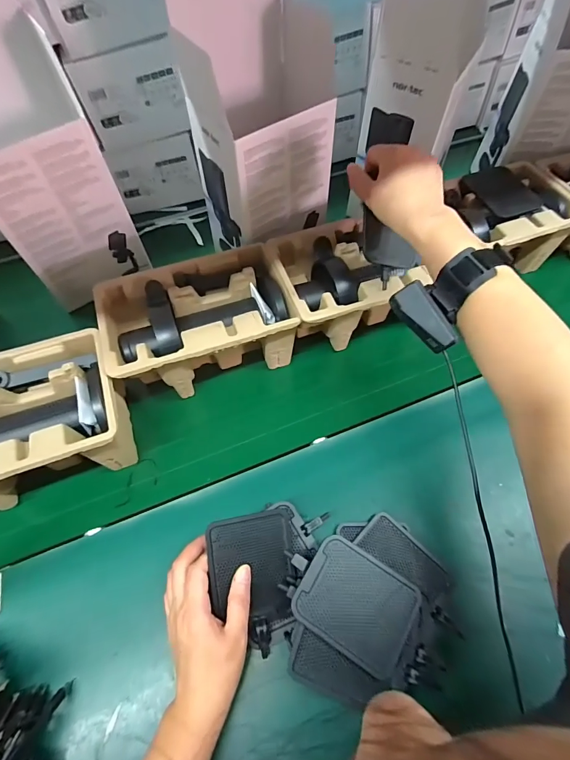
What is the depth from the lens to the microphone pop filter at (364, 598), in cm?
33.2
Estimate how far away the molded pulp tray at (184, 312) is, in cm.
47.9
